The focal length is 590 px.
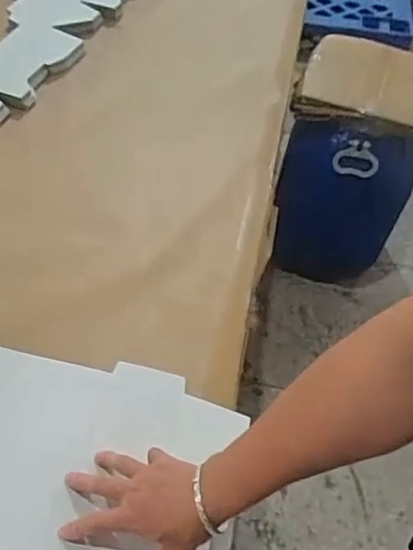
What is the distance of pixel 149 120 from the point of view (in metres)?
1.112

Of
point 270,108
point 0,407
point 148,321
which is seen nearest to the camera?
point 0,407

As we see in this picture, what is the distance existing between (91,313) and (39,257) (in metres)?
0.107

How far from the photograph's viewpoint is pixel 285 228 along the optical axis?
1.715 m

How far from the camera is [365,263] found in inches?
72.72

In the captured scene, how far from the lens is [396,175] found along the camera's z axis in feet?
5.461

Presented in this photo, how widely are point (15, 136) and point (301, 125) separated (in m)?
0.723

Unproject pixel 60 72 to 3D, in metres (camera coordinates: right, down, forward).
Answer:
(-0.274, -0.375, 1.097)

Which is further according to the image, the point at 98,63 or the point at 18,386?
the point at 98,63

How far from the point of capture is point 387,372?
39.1cm

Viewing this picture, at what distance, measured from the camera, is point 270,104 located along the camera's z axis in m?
1.091

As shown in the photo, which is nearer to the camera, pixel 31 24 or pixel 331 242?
pixel 31 24

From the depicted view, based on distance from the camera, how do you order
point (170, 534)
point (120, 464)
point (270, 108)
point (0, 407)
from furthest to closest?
1. point (270, 108)
2. point (0, 407)
3. point (120, 464)
4. point (170, 534)

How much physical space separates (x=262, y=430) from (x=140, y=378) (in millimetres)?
274

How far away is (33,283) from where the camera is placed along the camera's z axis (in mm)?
752

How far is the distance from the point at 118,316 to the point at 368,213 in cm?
115.6

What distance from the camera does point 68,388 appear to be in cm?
66.7

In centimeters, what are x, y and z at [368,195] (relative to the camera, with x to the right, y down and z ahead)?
(44.0, -21.4, 170.5)

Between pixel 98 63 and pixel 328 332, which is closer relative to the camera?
pixel 98 63

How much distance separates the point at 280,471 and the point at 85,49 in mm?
981

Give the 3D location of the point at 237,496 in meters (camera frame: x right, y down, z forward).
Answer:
(0.024, 0.175, 0.454)

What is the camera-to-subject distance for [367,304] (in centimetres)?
179.7

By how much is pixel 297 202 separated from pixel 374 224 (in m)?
0.260
